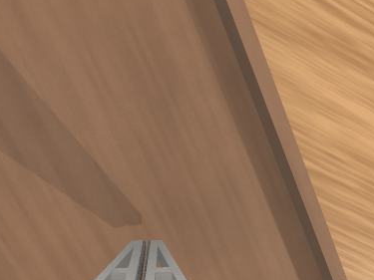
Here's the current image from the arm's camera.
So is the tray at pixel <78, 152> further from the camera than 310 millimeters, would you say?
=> no
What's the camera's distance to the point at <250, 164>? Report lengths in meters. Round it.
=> 0.15
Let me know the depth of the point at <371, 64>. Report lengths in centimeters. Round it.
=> 15
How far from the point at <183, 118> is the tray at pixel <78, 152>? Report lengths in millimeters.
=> 40
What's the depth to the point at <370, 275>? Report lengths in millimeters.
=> 171
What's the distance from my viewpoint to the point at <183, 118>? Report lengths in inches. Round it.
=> 6
